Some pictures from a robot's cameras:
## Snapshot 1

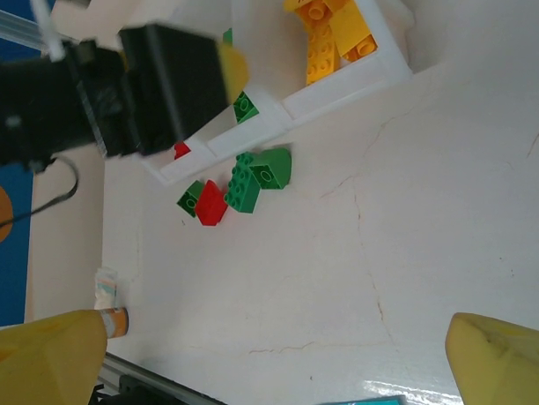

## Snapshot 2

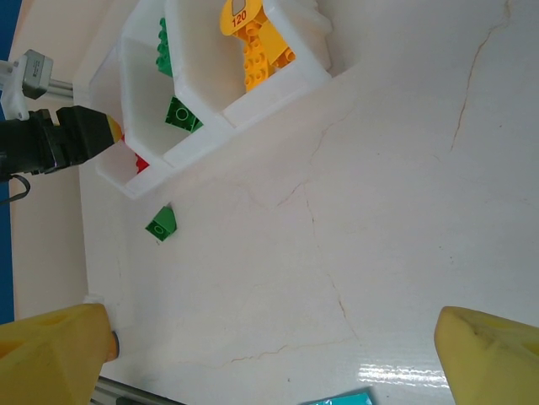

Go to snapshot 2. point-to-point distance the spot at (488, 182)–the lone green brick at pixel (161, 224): 37.0 cm
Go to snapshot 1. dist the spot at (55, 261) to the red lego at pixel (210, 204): 54.3 cm
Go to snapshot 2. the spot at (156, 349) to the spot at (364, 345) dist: 37.2 cm
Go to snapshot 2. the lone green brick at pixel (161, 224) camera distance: 44.2 cm
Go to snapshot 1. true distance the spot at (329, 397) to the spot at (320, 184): 18.7 cm
